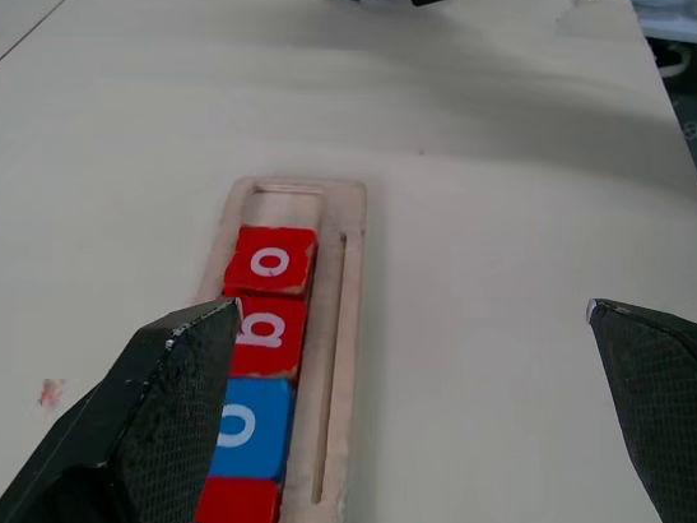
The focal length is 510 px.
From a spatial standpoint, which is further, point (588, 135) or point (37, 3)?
point (37, 3)

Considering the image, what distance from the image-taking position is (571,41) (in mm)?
314

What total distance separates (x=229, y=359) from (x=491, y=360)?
4.33 inches

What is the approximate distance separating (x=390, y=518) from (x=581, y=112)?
0.228 m

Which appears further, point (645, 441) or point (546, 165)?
point (546, 165)

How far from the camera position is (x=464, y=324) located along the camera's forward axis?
0.185 metres

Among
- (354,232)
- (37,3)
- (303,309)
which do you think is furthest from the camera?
(37,3)

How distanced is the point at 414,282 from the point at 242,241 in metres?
0.068

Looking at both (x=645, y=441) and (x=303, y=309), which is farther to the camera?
(x=303, y=309)

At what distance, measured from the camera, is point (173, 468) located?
2.76 inches

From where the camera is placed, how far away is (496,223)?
21.6cm

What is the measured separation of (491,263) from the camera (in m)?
0.204

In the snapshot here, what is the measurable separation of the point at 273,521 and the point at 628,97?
281mm

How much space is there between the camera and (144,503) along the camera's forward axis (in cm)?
6.2

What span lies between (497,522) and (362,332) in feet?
0.247

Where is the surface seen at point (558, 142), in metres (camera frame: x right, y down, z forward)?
(0.106, -0.060, 0.249)

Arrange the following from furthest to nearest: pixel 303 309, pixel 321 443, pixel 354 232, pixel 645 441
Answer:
1. pixel 354 232
2. pixel 303 309
3. pixel 321 443
4. pixel 645 441

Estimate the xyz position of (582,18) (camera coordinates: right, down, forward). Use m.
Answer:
(0.158, -0.164, 0.333)

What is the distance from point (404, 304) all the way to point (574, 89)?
0.588ft

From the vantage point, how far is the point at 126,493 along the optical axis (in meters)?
0.059

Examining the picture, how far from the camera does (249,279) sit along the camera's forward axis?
181 millimetres

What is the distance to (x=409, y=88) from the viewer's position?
275 millimetres

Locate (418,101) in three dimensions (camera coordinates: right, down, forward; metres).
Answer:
(0.037, -0.085, 0.268)
